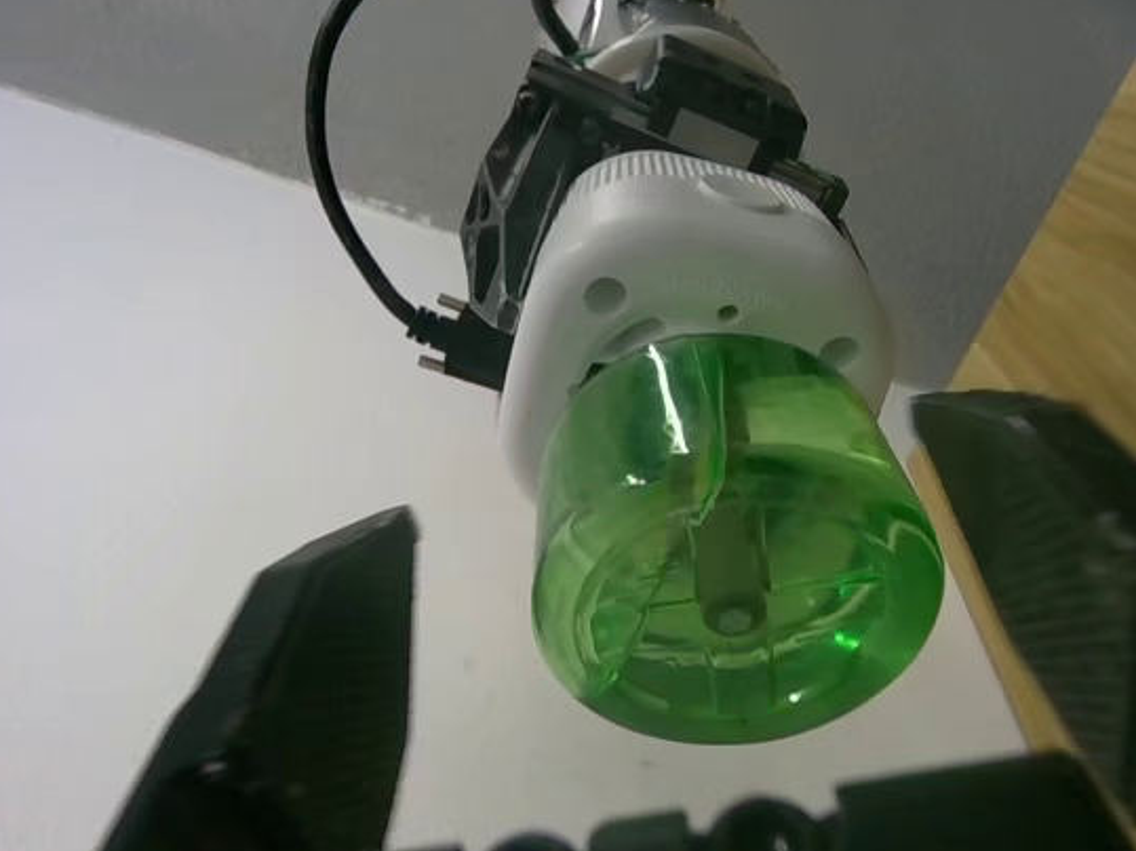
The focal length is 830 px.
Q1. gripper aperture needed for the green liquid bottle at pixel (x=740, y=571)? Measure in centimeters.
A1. 5.2 cm

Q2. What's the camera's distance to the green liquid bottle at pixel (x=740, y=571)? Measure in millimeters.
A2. 105 mm

